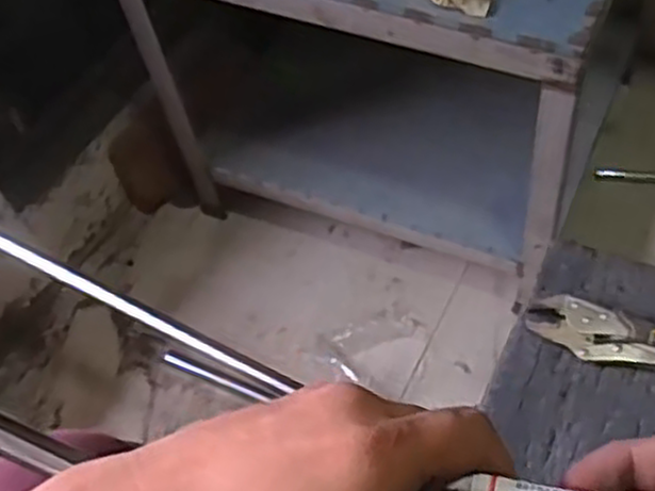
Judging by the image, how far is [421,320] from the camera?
1.262 meters

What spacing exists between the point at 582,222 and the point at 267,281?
534 millimetres

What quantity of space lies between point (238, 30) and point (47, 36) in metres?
0.316

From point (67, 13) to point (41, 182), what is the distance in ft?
0.883

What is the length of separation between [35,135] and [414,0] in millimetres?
717

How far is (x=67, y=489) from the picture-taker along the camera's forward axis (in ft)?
0.963

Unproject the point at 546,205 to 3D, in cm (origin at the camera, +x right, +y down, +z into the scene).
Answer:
(28.0, -5.2, 98.9)

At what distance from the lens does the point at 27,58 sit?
1.261m

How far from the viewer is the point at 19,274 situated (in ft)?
4.281

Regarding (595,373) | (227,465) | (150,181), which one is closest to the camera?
(227,465)

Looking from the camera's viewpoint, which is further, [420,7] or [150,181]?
[150,181]

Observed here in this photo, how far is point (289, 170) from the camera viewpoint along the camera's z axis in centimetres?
127.0

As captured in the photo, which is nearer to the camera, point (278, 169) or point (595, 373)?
point (595, 373)

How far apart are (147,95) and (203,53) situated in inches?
5.15

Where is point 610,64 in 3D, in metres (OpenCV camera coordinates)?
(0.469, -0.300, 1.262)

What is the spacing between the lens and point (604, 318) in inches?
30.08

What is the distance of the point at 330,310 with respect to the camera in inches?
50.91

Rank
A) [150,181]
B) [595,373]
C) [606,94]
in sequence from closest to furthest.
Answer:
1. [595,373]
2. [606,94]
3. [150,181]

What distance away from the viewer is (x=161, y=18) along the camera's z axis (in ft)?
4.604

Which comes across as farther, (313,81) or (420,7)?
(313,81)

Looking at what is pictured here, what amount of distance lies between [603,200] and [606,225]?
0.202 feet

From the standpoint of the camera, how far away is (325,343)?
125.8 centimetres

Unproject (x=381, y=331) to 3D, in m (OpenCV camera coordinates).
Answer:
(0.089, 0.134, 1.262)
